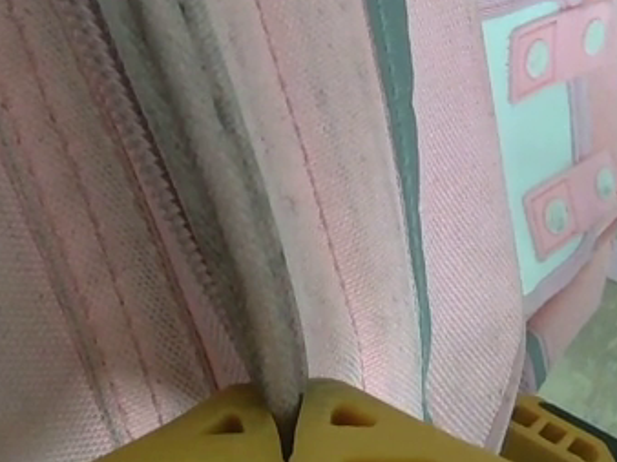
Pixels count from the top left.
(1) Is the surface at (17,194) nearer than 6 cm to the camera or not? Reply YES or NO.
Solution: NO
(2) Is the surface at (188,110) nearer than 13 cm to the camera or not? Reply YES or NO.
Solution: YES
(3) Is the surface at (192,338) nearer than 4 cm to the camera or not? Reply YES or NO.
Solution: NO
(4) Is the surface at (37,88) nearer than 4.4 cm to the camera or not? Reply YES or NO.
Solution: NO
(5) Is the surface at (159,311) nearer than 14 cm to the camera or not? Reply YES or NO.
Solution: YES
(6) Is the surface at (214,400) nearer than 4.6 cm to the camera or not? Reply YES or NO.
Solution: NO
